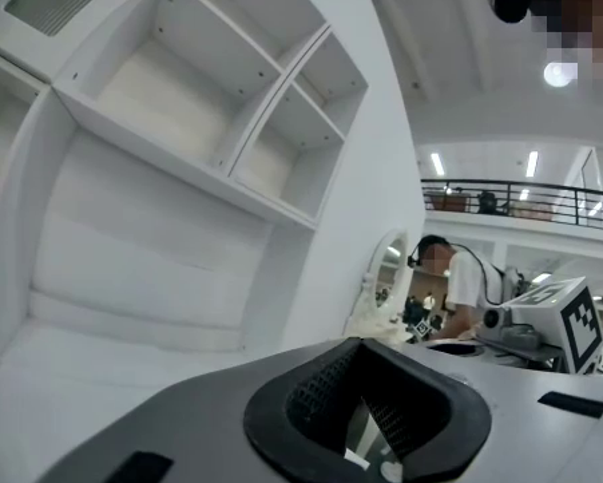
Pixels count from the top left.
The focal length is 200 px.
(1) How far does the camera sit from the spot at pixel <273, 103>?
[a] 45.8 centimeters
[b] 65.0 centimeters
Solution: a
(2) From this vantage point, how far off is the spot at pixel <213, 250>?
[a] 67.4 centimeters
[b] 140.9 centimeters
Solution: a
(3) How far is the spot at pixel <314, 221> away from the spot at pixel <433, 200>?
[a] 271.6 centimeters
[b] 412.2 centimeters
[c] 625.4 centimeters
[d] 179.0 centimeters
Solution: b
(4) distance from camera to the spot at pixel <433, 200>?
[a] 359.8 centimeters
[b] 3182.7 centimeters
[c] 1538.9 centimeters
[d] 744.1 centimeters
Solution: a
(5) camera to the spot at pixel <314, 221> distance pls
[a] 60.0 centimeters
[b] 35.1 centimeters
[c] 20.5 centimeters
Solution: a
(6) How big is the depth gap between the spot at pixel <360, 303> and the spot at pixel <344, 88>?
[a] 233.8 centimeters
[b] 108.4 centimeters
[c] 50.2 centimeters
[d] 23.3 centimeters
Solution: c
